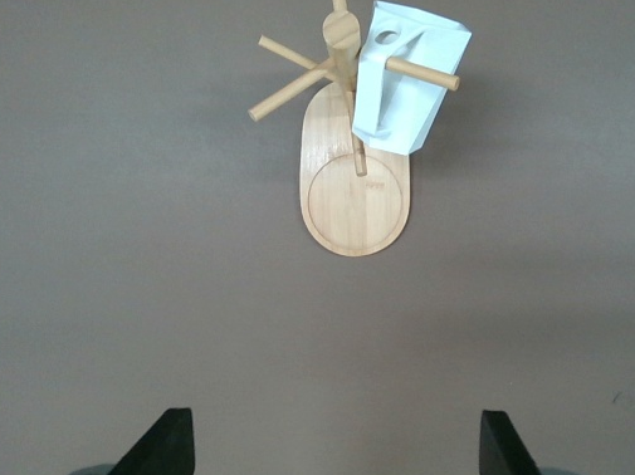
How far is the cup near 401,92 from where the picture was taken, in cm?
Approx. 37.3 cm
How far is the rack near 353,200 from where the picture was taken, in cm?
Approx. 61.0 cm
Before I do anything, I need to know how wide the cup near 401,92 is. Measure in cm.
Approx. 7.0 cm
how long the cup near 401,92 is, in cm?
Approx. 10.9 cm
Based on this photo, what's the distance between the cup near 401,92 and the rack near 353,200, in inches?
Approx. 9.7 in
